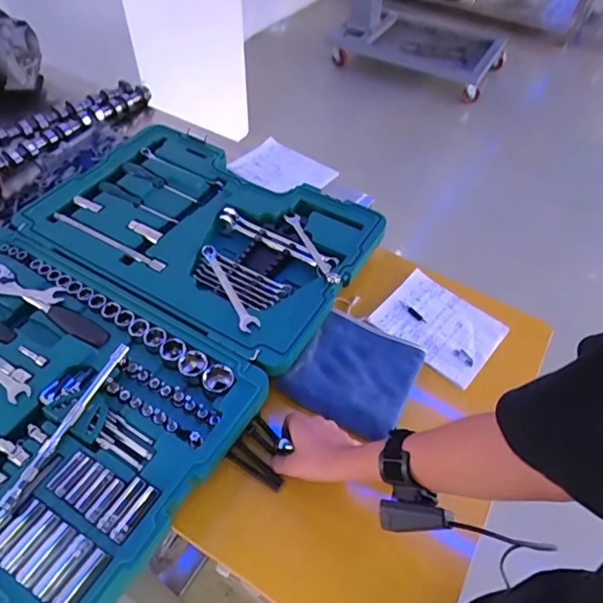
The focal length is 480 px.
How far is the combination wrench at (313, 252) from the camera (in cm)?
82.1
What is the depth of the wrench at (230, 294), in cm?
76.2
